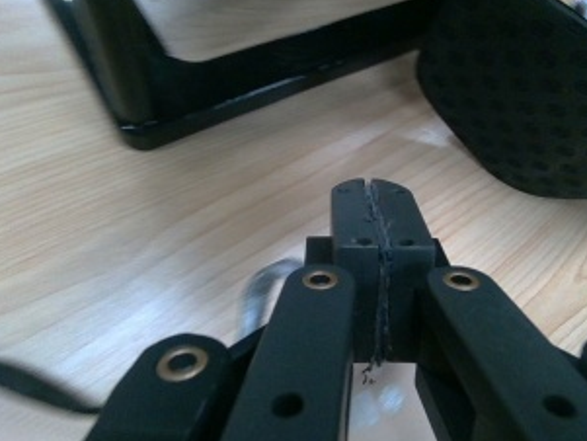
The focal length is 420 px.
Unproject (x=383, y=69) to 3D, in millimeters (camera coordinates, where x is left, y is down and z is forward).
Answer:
(-53, -90, 246)

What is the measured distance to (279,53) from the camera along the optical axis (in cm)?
22.5

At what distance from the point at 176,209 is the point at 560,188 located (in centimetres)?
19.2

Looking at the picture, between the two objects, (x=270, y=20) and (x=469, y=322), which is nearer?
(x=469, y=322)

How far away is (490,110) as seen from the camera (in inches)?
7.53

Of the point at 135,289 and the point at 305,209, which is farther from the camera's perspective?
the point at 305,209

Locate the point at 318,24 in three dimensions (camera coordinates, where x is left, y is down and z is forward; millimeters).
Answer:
(-16, -117, 253)

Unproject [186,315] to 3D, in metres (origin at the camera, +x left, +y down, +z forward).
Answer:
(0.043, 0.038, 0.176)

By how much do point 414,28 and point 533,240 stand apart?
14.4 cm

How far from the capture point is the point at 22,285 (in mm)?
173

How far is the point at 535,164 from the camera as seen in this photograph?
0.201 metres

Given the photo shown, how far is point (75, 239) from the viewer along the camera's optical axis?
0.183m

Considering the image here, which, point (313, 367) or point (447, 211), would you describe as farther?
point (447, 211)

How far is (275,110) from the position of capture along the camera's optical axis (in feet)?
0.731

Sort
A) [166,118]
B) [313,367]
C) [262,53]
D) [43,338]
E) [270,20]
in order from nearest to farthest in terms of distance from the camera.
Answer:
[313,367] → [43,338] → [166,118] → [262,53] → [270,20]

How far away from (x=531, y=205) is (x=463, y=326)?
0.194 metres

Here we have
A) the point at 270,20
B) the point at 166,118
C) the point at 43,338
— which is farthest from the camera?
the point at 270,20

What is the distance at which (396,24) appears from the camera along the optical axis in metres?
0.248

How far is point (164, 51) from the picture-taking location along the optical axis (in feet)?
0.728

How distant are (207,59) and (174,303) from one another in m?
0.130

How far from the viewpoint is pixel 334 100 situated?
0.231 meters

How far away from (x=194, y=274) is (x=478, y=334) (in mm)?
141

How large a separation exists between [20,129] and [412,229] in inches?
7.33
